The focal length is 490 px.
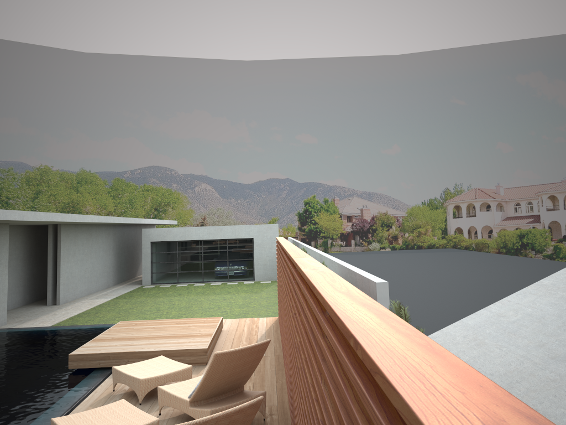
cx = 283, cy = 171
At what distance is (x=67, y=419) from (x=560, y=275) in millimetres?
10514

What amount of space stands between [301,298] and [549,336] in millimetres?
7579

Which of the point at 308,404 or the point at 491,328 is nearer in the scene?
the point at 308,404

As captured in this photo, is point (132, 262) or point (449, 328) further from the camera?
point (132, 262)

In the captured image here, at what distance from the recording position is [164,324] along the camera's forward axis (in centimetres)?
906

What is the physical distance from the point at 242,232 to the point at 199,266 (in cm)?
273

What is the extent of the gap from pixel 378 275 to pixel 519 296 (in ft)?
61.1

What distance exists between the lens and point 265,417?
16.5 feet

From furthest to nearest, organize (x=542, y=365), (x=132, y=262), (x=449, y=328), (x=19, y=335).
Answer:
(x=132, y=262), (x=449, y=328), (x=19, y=335), (x=542, y=365)

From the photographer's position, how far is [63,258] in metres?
18.5

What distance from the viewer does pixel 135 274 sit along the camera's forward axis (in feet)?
93.3

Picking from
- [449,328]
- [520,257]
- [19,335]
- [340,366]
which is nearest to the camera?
[340,366]

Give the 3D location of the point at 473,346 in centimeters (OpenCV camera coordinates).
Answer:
(368, 338, 942)

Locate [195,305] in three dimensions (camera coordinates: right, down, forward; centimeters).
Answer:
(-302, 462, 1684)

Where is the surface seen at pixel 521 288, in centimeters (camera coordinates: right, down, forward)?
(1075, 525, 2202)

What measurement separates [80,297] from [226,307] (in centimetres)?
761

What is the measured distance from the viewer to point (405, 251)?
171 feet

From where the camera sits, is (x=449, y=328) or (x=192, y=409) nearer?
(x=192, y=409)

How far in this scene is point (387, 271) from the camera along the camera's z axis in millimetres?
31245

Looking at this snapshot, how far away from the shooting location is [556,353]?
7.80 metres

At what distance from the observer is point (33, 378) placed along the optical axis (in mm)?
6801

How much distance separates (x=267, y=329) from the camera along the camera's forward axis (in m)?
9.45

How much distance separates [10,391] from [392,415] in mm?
7000
